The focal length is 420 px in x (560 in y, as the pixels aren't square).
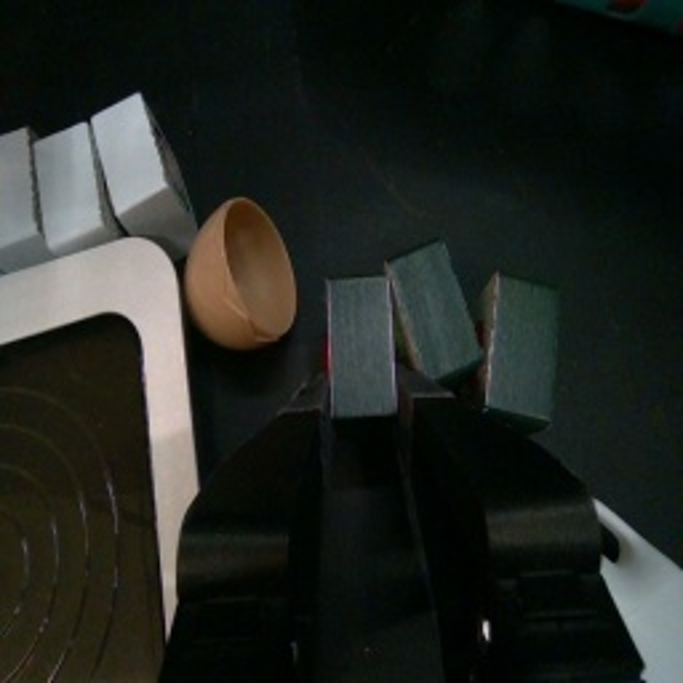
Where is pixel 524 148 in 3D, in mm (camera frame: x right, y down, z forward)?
(72, -57, 165)

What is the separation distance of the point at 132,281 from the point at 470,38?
6.09 inches

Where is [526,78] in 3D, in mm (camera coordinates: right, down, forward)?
(77, -82, 174)

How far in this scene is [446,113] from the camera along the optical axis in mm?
169

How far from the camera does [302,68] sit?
17.6 centimetres

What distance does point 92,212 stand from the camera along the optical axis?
0.127 m

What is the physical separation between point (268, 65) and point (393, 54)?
5.3 cm

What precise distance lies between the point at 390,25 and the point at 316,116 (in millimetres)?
48

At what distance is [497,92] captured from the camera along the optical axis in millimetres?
172

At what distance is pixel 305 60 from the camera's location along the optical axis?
0.177 m

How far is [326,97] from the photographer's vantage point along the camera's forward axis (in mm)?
172

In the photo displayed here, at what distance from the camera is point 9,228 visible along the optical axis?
0.125 metres

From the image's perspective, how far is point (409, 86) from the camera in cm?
17.3

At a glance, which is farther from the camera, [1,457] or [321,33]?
[321,33]

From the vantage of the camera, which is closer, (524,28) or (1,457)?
(1,457)

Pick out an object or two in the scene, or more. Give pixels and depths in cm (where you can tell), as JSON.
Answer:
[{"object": "small wooden bowl", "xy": [241, 268]}, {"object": "black table", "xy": [532, 134], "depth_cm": 16.7}, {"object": "white stove", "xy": [81, 401]}]

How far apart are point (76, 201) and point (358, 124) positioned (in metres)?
0.101
